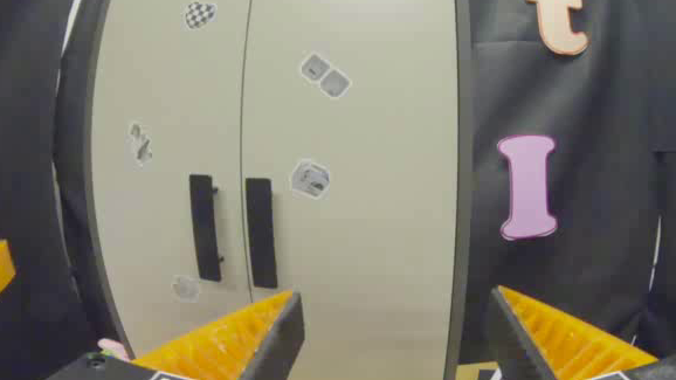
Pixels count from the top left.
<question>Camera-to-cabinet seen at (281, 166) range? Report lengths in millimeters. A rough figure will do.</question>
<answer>About 430 millimetres</answer>
